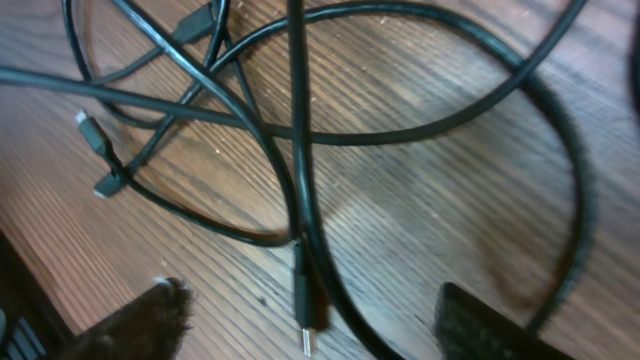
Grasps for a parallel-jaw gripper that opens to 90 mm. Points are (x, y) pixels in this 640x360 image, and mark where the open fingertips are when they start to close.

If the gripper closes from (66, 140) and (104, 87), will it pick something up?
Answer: No

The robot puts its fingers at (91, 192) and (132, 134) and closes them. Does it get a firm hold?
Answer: Yes

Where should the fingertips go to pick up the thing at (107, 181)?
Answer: [[87, 190], [135, 129]]

